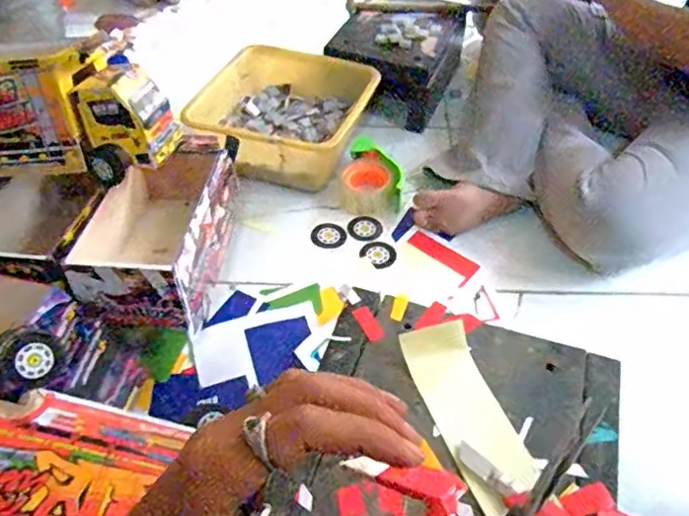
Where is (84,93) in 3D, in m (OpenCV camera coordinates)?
(-0.307, -0.194, 0.689)

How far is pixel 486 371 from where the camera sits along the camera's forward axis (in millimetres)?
564

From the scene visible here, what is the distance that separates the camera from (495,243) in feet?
3.004

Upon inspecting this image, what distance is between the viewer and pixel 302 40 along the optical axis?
4.964 feet

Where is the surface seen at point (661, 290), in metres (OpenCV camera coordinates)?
(0.462, 0.047, 0.850)

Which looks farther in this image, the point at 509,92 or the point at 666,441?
the point at 509,92

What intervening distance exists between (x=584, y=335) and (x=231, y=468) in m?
0.686

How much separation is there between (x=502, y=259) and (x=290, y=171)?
36.7 centimetres

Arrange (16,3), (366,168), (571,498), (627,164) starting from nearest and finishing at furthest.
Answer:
(571,498), (627,164), (366,168), (16,3)

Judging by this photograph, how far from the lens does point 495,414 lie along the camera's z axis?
51.4 cm

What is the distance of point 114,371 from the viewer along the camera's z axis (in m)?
0.687

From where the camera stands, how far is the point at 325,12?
4.942 ft

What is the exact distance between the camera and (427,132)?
1.101m

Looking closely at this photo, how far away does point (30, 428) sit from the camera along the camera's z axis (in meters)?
0.479

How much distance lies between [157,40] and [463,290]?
96.1cm

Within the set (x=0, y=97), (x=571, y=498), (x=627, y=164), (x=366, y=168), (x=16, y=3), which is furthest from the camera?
(x=16, y=3)

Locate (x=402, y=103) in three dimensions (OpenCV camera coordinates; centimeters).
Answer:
(10.7, -28.7, 108.0)

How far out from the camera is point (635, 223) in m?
0.868

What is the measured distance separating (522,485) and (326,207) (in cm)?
60.5

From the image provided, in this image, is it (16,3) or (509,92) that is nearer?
(509,92)

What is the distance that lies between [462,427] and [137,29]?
4.002 feet

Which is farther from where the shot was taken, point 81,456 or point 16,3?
point 16,3

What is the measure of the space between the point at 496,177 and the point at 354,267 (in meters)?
0.282
